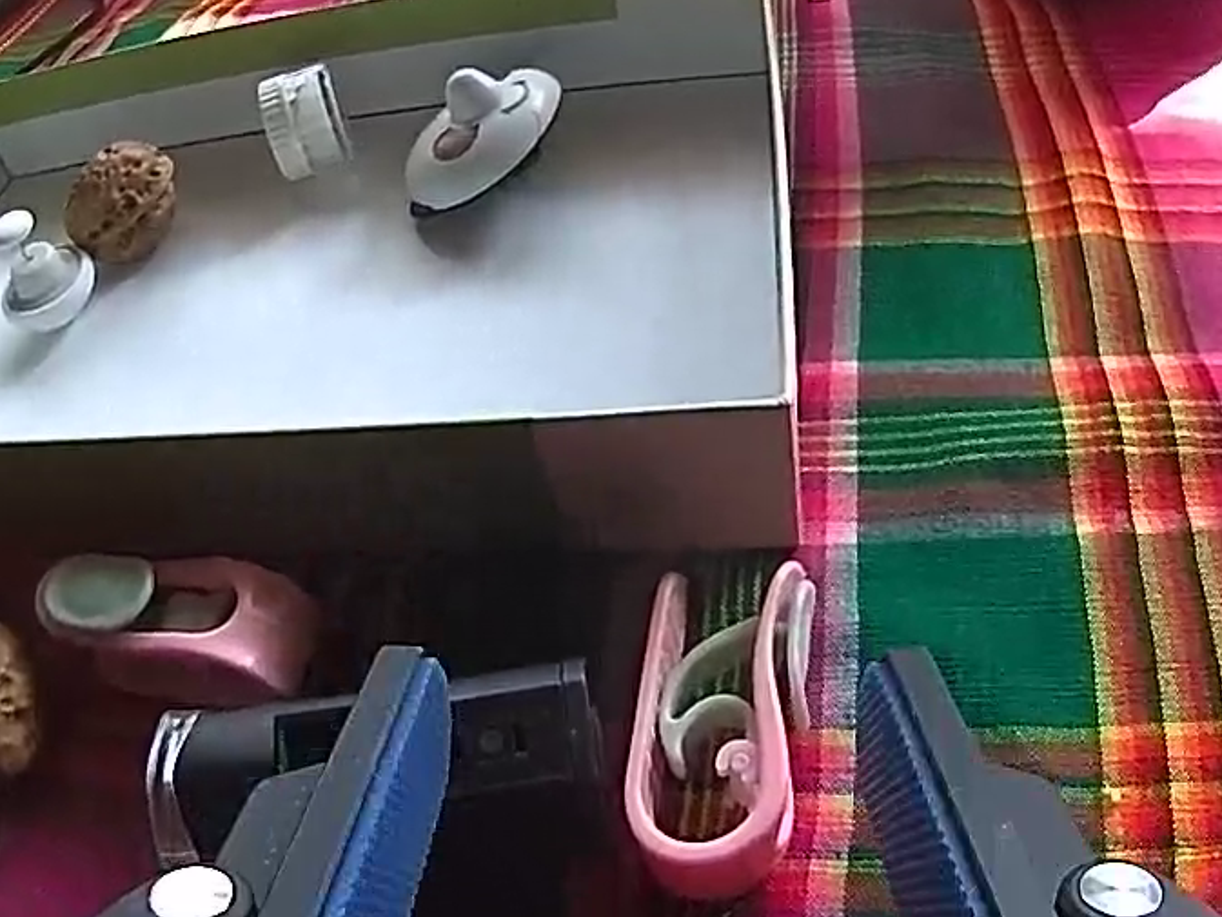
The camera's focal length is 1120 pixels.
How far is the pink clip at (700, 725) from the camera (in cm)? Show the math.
Physical size ≈ 2.1 cm
Edges: (634, 719), (788, 735)
Size in pixels = √((788 - 634)² + (735 - 719)²) = 155 px
Distance = focal length × physical size / size in pixels = 1120 × 2.1 / 155 = 15.2 cm
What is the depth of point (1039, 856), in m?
0.081
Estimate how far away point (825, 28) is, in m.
0.298
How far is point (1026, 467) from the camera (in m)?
0.184
